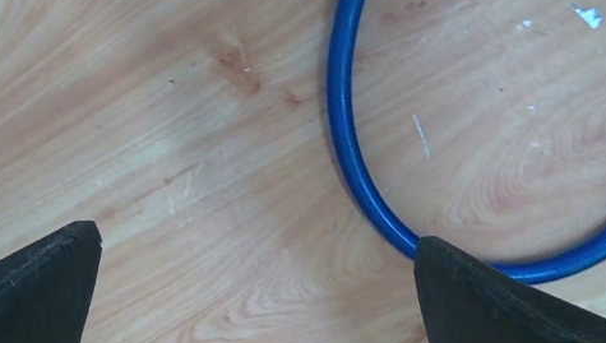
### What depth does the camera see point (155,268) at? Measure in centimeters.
Around 29.0 cm.

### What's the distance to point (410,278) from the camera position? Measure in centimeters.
Around 29.2 cm.

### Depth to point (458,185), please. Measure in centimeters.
Around 28.3 cm.

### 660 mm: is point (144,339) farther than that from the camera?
No.

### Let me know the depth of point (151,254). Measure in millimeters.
Around 289 mm.

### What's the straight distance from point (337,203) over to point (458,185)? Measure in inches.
Around 2.4 in.

